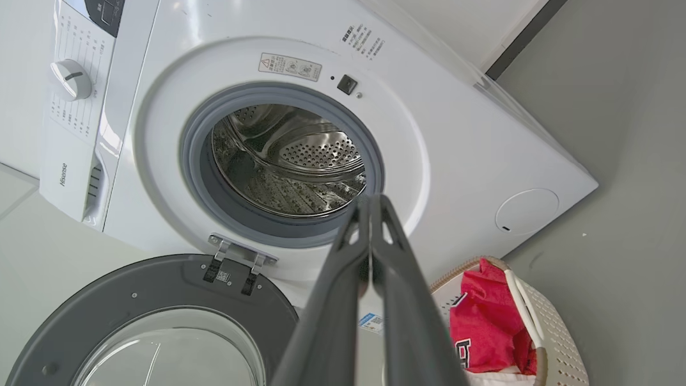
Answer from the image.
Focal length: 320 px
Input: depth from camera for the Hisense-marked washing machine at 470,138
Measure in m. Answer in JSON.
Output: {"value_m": 0.464}
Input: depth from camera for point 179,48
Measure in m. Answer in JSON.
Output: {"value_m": 0.409}
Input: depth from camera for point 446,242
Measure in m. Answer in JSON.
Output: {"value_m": 0.608}
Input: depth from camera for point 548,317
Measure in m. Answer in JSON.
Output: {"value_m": 0.437}
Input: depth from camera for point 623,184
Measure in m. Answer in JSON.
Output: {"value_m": 0.508}
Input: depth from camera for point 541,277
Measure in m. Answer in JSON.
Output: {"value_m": 0.575}
